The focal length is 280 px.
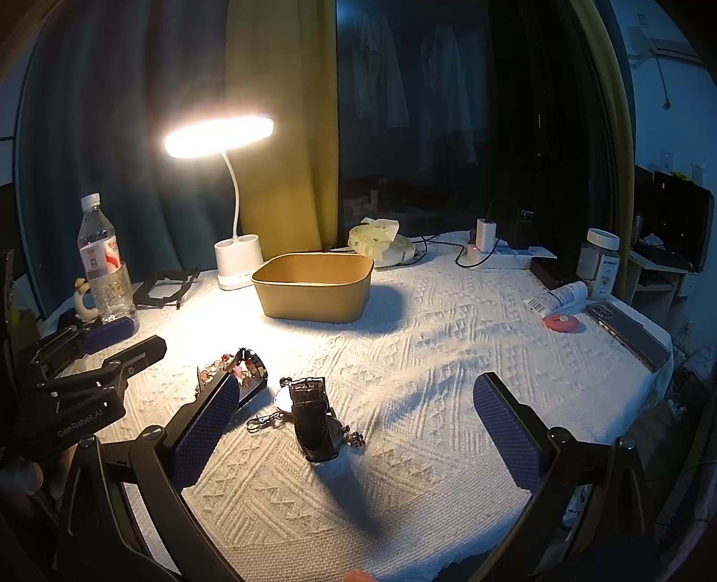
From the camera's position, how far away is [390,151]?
62.2cm

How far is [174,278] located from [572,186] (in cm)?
122.8

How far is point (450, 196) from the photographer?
2.291 ft

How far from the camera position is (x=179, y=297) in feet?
1.339

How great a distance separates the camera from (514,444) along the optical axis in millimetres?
69

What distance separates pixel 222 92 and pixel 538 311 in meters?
0.674

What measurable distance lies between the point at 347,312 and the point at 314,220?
30.5 cm

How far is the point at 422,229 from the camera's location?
2.235 ft

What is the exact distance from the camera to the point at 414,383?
24.3 centimetres

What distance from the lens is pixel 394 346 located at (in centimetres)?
30.1

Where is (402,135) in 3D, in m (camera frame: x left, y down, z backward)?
(-0.117, -0.418, -0.620)

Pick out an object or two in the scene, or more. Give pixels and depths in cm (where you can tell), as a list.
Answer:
- wristwatch (316, 421): 15.1 cm
- bracelet (229, 367)

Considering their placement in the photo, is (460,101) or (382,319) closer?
(382,319)

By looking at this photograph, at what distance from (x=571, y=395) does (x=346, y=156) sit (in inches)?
24.76

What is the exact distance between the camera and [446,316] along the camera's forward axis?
13.67 inches

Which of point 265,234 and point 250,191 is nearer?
point 250,191

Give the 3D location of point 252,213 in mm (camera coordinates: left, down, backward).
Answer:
(220, -175, -529)

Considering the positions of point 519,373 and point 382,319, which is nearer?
point 519,373
